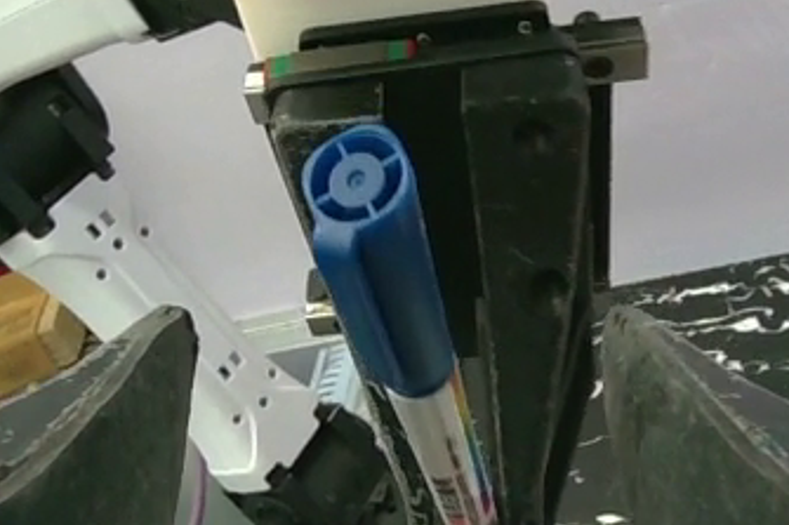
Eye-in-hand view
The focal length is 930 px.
does the marker fall within 2 cm of gripper tips
Answer: No
